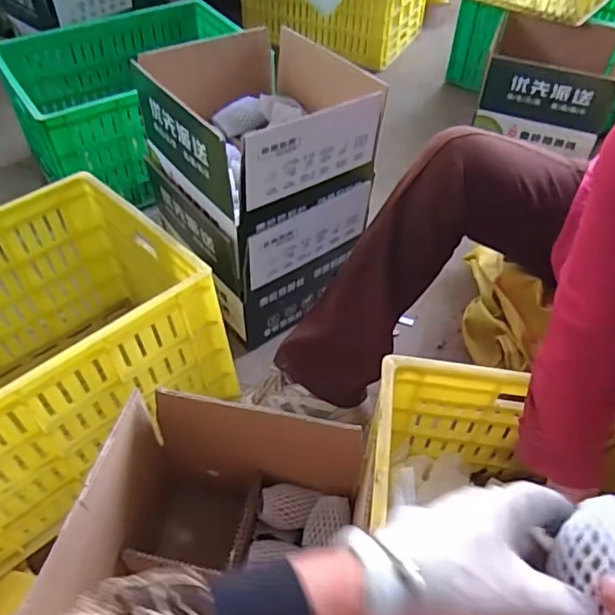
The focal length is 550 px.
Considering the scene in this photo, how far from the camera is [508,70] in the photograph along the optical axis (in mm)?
1150

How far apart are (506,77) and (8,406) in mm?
1106

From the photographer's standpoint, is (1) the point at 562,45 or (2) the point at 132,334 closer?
(2) the point at 132,334

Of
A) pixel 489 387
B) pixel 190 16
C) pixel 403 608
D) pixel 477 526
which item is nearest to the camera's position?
pixel 403 608

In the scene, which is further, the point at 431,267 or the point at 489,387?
the point at 431,267

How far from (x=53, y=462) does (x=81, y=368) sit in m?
0.136

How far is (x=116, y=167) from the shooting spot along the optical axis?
1.111 m

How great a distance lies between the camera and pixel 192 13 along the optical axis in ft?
4.323

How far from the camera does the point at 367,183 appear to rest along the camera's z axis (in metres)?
0.851

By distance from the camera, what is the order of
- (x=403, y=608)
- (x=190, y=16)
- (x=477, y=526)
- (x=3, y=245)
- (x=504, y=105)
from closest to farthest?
(x=403, y=608) < (x=477, y=526) < (x=3, y=245) < (x=504, y=105) < (x=190, y=16)

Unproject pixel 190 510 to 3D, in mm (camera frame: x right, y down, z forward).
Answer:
(-160, 276, 747)

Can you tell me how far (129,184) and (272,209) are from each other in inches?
20.49

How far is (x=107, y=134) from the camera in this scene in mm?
1059

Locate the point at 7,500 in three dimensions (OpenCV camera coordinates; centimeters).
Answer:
(-34.6, 22.2, 63.1)

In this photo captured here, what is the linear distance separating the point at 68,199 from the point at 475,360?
2.331 feet

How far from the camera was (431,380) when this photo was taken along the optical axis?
0.626m

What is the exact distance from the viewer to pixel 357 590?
9.34 inches

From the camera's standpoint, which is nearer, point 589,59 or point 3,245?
point 3,245

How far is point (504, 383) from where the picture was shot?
0.613m

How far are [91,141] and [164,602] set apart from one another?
1.000 meters

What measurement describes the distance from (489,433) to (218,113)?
2.127ft

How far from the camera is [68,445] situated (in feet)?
2.146

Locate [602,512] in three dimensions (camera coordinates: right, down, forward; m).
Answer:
(0.161, 0.112, 0.299)
